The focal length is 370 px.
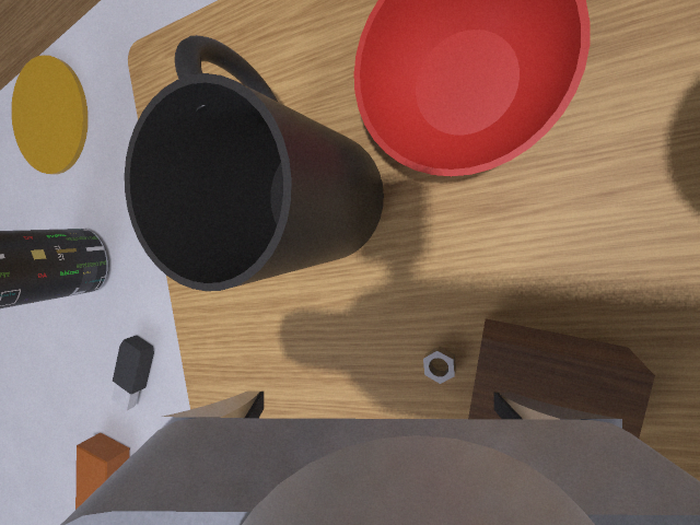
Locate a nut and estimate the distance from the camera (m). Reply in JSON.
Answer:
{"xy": [433, 371], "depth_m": 0.207}

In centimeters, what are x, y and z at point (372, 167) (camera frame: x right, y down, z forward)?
(1.2, -5.1, 20.1)

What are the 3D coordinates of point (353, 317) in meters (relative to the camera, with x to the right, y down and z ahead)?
(0.002, 0.034, 0.227)

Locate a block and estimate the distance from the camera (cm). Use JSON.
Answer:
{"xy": [560, 373], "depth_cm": 15.7}

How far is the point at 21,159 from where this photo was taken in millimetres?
333

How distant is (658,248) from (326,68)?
19.1 cm

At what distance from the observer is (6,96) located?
331 millimetres

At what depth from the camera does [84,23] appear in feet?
0.935

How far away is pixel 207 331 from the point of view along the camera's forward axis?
0.273m

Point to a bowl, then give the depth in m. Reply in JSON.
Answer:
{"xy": [467, 78], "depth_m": 0.184}

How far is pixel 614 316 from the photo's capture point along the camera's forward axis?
0.578ft

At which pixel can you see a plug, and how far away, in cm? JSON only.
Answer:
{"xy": [131, 371], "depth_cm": 28.9}

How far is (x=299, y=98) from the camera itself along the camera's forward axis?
0.224 meters

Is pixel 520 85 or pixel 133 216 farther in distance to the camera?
pixel 520 85

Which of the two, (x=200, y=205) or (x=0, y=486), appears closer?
(x=200, y=205)

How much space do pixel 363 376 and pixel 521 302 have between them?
101 mm

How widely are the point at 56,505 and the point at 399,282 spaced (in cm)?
43.3

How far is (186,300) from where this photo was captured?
0.909ft

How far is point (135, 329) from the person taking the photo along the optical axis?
30.3 cm

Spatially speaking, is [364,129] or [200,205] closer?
[200,205]

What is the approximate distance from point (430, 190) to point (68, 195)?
30.4cm

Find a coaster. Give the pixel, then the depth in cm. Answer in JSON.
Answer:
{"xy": [49, 115], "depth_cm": 30.6}

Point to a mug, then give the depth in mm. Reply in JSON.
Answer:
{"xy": [234, 178], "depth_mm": 201}
